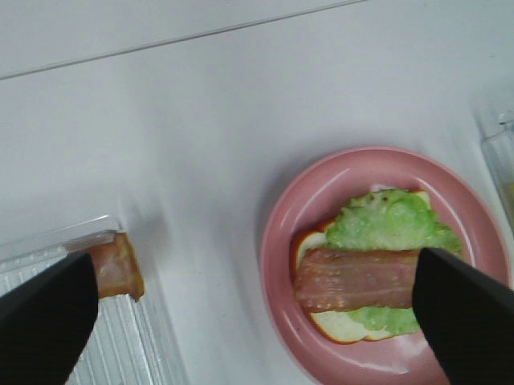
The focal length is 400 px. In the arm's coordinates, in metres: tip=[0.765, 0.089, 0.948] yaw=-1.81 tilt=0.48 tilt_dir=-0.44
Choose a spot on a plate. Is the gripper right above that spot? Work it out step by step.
Plate: at (402, 360)
Where the gripper would land: (223, 238)
Gap right in the picture ≈ 0.151 m
Gap up in the picture ≈ -0.098 m
Picture right, in the arm's axes = (cos(yaw), sin(yaw)) = (cos(-1.81), sin(-1.81)) = (-0.237, -0.972)
Picture up, in the arm's axes = (-sin(yaw), cos(yaw)) = (0.972, -0.237)
Move = gap right × picture right + gap up × picture up = 0.151 × (-0.237, -0.972) + (-0.098) × (0.972, -0.237) = (-0.131, -0.124) m
New position = tip + move = (0.765, 0.089) + (-0.131, -0.124) = (0.634, -0.035) m
Distance to move = √((-0.131)² + (-0.124)²) = 0.180 m
Lined up (within 0.02 m)? 0.180 ≥ 0.02, so no
